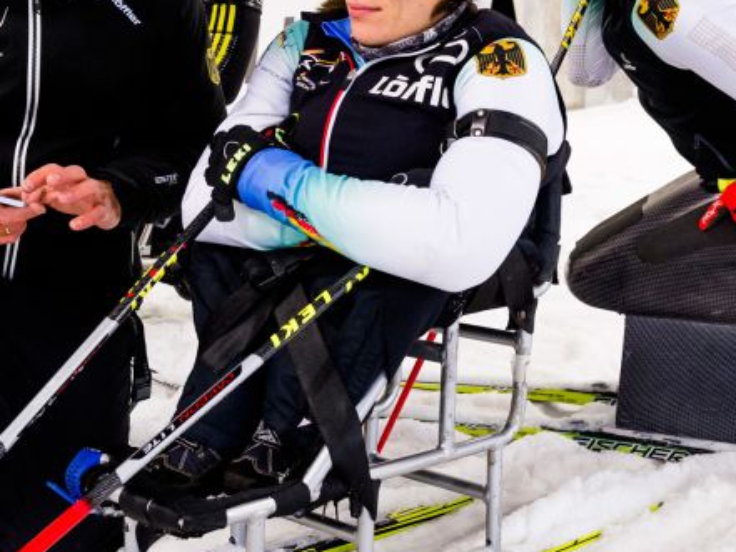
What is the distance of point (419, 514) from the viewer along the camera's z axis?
2405 millimetres

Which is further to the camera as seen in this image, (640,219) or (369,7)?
(640,219)

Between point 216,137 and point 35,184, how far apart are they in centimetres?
32

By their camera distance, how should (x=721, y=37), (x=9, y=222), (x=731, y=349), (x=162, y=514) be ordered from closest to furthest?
(x=162, y=514), (x=9, y=222), (x=721, y=37), (x=731, y=349)

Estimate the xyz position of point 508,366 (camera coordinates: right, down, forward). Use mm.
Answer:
(419, 268, 3462)

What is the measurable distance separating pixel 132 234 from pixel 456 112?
33.3 inches

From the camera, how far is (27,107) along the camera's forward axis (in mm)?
2156

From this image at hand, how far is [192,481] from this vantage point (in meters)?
1.78

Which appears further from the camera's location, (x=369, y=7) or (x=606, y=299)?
(x=606, y=299)

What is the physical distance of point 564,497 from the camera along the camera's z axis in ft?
7.99

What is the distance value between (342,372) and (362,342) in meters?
0.06

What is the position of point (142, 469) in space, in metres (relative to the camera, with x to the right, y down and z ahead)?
(-0.34, 0.29, 1.75)

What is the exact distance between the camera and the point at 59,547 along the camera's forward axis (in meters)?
2.16

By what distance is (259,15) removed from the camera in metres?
3.46

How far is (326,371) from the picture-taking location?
69.2 inches

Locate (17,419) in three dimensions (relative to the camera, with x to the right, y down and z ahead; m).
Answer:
(-0.55, 0.22, 1.78)

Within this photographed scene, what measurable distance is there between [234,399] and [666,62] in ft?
4.29

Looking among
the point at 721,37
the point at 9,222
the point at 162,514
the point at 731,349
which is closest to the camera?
the point at 162,514

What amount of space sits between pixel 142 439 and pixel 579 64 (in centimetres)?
149

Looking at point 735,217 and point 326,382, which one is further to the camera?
point 735,217

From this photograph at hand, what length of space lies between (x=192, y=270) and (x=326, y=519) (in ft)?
1.67

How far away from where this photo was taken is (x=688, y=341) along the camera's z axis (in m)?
2.84

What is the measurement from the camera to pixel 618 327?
386cm
